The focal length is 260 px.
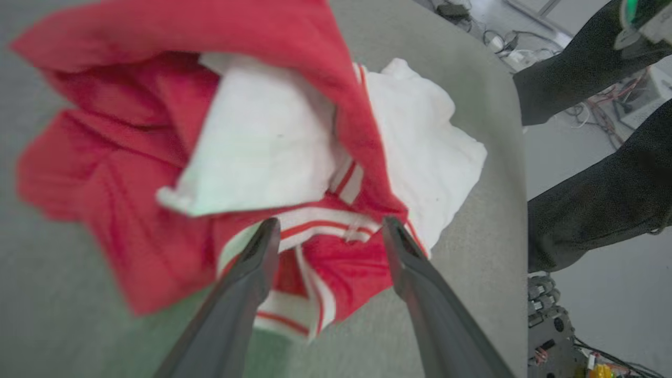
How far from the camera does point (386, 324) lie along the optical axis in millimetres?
155

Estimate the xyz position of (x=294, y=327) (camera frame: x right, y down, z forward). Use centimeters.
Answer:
(-2.1, 7.7, 13.5)

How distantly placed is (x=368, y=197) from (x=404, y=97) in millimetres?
108

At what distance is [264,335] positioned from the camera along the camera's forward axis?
5.18 inches

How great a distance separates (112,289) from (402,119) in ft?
0.677

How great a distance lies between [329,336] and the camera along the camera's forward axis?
141 mm

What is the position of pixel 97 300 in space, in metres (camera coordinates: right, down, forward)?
(-0.112, 0.056, 0.118)

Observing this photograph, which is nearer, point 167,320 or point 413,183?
point 167,320

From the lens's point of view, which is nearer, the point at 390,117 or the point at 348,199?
the point at 348,199

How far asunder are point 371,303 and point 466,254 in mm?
98

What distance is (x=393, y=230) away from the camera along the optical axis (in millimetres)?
92

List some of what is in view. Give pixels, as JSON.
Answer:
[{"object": "garment", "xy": [105, 209]}]

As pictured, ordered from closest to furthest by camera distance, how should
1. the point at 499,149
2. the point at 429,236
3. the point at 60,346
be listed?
the point at 60,346 → the point at 429,236 → the point at 499,149

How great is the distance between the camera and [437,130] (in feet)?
0.738

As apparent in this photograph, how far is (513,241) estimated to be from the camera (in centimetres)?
23.5

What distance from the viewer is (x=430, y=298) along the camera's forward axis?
67 millimetres

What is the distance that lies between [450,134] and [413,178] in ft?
0.240

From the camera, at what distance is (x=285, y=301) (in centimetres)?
13.8
